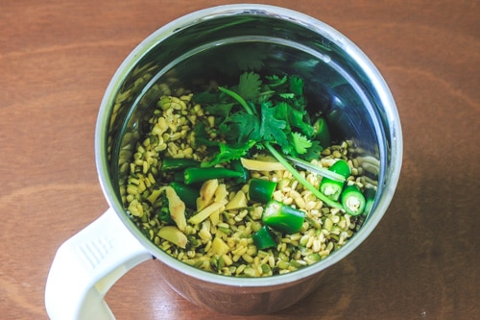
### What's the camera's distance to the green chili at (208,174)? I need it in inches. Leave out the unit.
16.6

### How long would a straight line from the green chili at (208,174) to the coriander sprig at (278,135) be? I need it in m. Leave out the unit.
0.034

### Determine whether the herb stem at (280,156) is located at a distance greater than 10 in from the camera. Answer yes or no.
yes

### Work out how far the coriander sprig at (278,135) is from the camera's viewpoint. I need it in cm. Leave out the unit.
42.4

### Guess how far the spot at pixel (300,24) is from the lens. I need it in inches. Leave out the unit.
15.9

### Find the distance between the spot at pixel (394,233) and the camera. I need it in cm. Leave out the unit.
44.5

